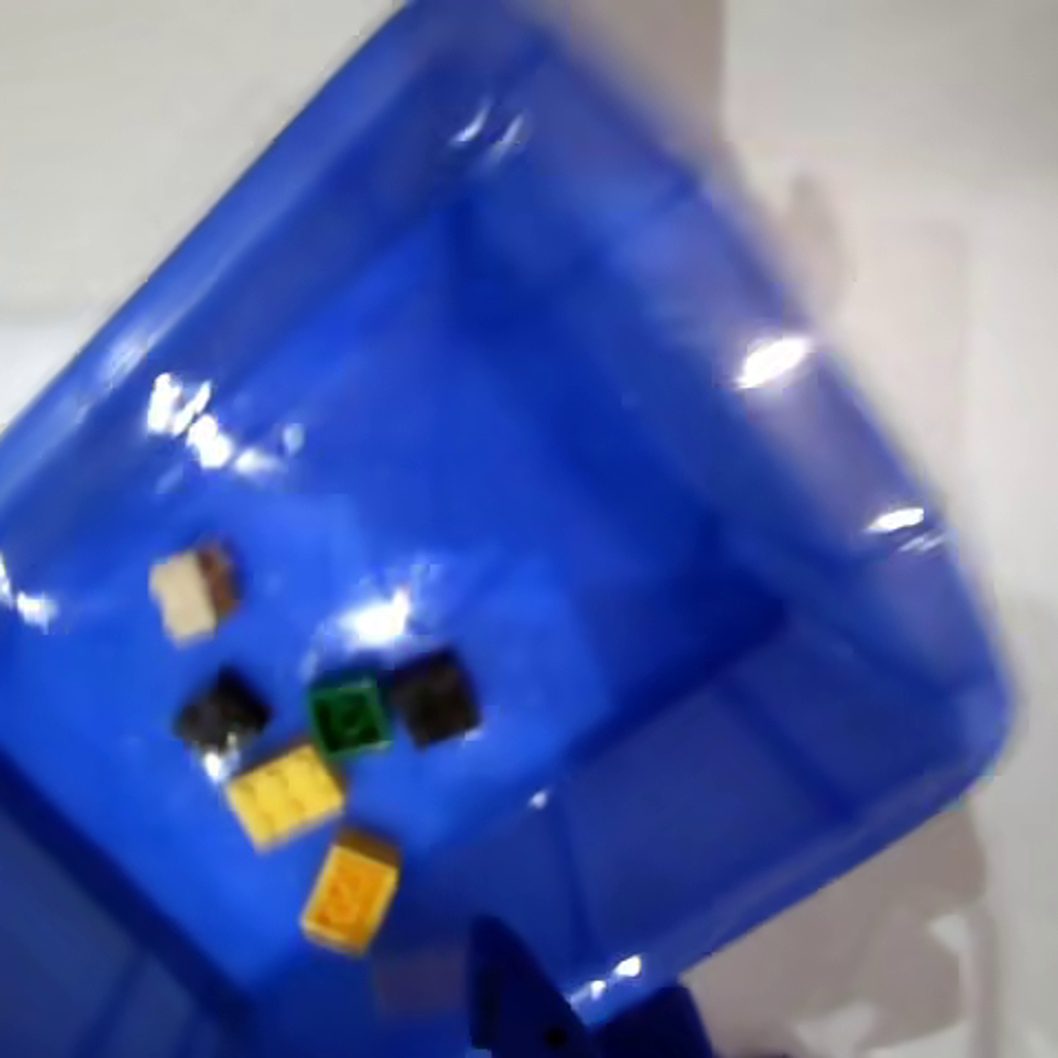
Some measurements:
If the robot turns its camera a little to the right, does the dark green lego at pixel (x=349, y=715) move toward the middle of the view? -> No
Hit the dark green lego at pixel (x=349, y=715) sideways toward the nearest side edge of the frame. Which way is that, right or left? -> Left
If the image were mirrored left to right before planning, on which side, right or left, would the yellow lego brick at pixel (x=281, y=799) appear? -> Right
